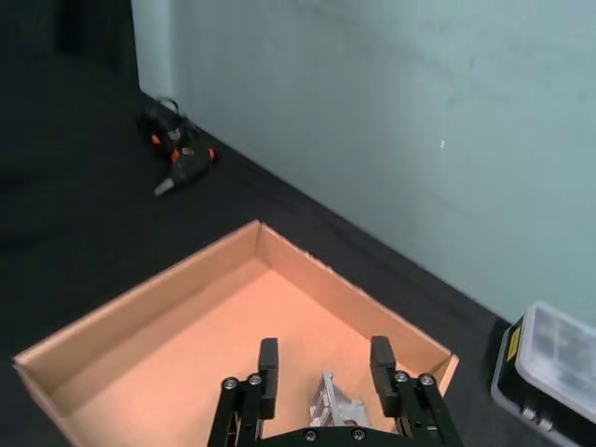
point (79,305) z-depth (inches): 10.9
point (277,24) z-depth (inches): 28.4
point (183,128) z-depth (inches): 17.1
